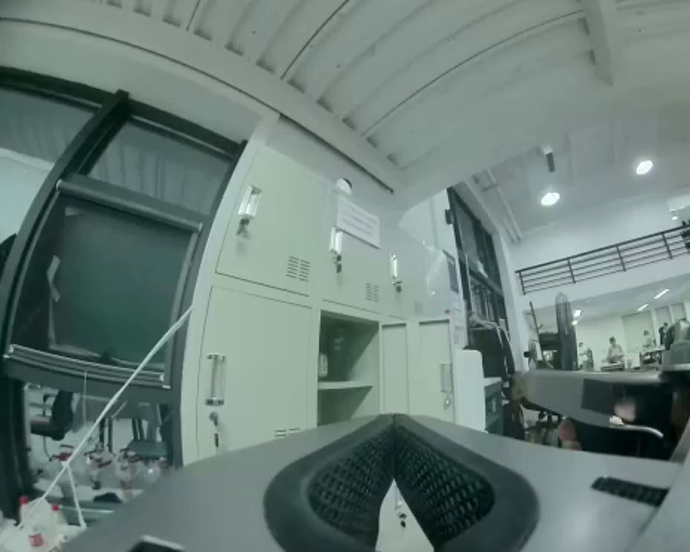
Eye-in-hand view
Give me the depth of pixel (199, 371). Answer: The photo places pixel (199, 371) at a depth of 0.431 meters.
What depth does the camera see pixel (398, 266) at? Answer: Seen from the camera, pixel (398, 266) lies at a depth of 0.981 meters.
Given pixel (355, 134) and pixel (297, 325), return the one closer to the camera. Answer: For pixel (355, 134) versus pixel (297, 325), closer to the camera is pixel (297, 325).
